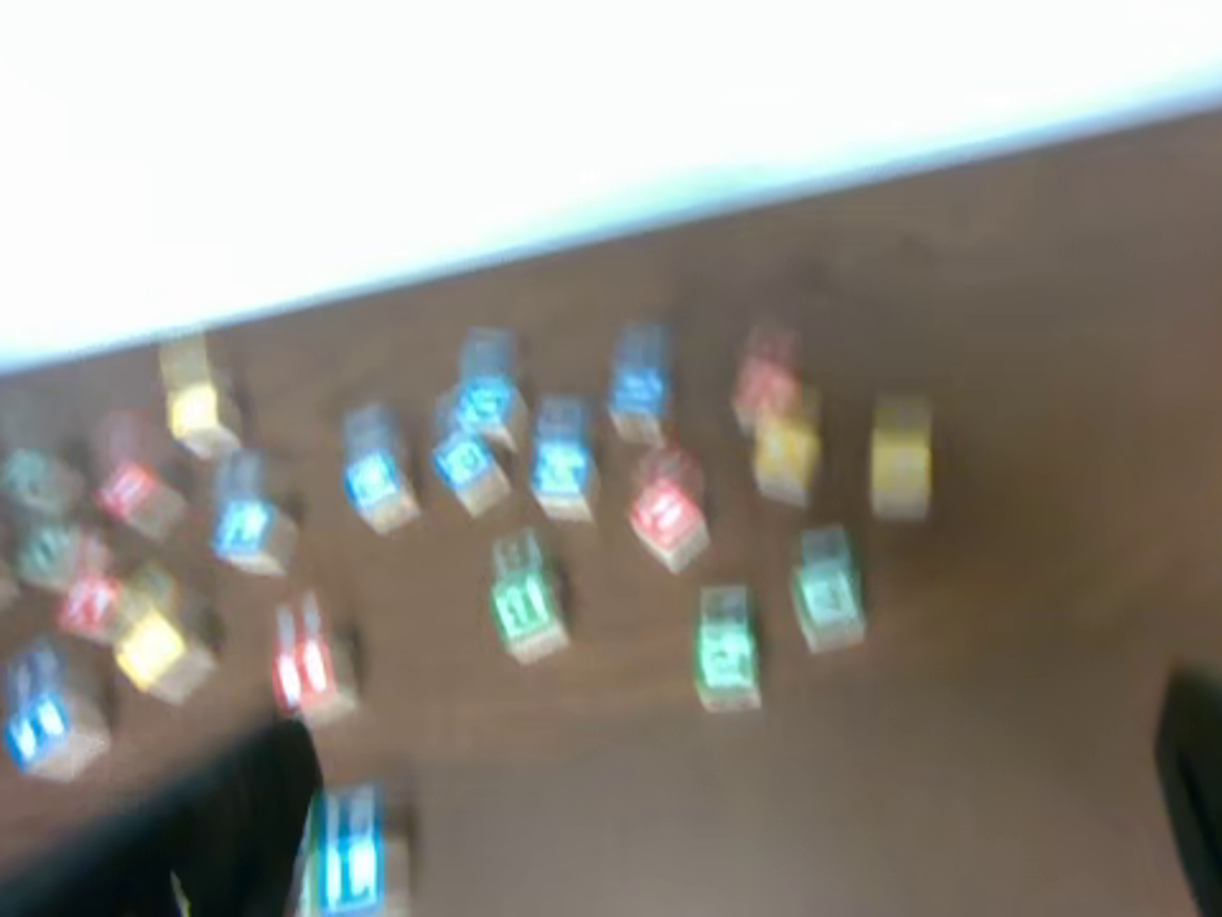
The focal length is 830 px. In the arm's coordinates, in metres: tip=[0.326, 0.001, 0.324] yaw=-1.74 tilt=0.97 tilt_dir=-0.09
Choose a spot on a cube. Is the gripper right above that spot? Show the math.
Cube: at (729, 653)
Where the gripper would land: (791, 898)
Error right in the picture: about -0.026 m
Error up in the picture: about 0.106 m
Picture right, in the arm's axes = (cos(yaw), sin(yaw)) = (cos(-1.74), sin(-1.74)) = (-0.168, -0.986)
Picture up, in the arm's axes = (-sin(yaw), cos(yaw)) = (0.986, -0.168)
Move = error right * picture right + error up * picture up = -0.026 * (-0.168, -0.986) + 0.106 * (0.986, -0.168) = (0.109, 0.008) m
Target = tip + move = (0.326, 0.001) + (0.109, 0.008) = (0.435, 0.009) m
Distance to move = sqrt(0.109^2 + 0.008^2) = 0.109 m
Lined up (within 0.02 m)? 0.109 >= 0.02, so no
